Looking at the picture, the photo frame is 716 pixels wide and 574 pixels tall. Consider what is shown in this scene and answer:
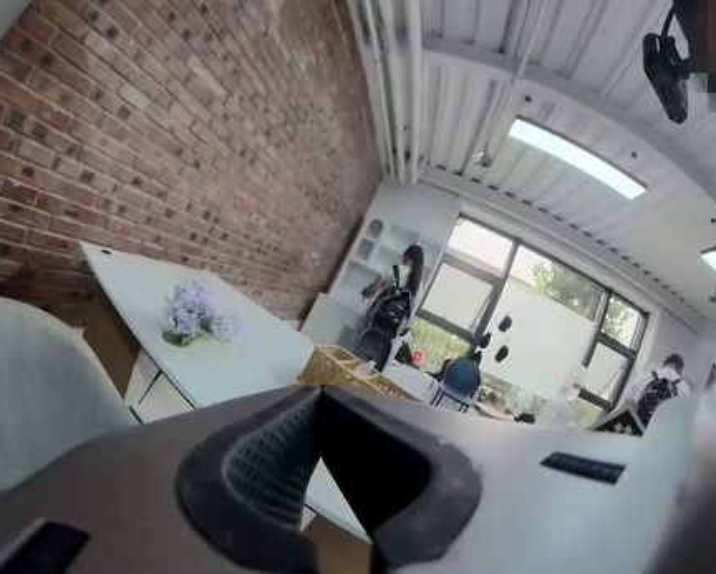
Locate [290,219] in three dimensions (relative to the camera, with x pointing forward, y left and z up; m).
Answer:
(1.734, 0.484, 0.491)

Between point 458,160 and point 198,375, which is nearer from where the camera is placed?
point 198,375

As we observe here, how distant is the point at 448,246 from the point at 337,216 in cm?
189.1

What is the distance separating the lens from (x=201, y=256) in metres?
1.115

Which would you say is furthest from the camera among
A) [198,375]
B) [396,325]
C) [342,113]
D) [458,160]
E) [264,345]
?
[458,160]

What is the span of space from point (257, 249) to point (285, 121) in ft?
2.690

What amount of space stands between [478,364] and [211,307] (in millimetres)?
3651

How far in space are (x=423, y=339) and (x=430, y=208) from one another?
5.947 ft

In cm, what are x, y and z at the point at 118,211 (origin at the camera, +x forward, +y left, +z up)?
(62.1, 84.2, 25.5)

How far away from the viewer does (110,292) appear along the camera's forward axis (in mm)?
383

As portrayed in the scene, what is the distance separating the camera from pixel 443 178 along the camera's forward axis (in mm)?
3228

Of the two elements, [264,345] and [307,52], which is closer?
[264,345]

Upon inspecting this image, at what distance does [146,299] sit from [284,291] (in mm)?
1728

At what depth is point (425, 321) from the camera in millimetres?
3584

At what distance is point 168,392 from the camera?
0.419 metres

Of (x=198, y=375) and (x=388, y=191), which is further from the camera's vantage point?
(x=388, y=191)

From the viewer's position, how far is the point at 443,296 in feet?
11.746

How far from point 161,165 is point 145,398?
813 mm

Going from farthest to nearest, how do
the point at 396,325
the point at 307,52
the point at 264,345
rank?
1. the point at 396,325
2. the point at 307,52
3. the point at 264,345

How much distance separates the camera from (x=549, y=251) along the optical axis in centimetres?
327.6

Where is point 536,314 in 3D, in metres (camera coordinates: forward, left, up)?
(3.347, -2.576, -0.429)

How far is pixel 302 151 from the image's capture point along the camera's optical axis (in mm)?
1467

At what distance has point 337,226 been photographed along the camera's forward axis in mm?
2637
